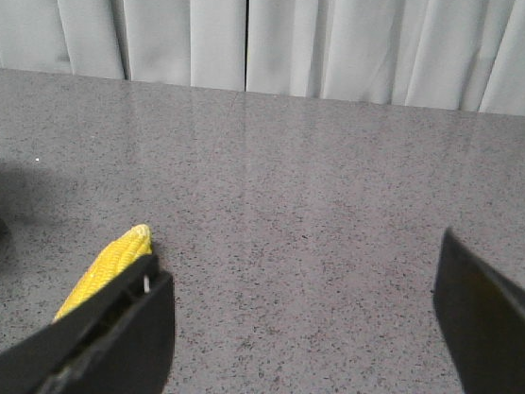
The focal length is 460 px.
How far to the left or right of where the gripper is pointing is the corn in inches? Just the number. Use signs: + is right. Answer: -5.5
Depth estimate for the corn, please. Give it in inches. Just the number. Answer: 14.5
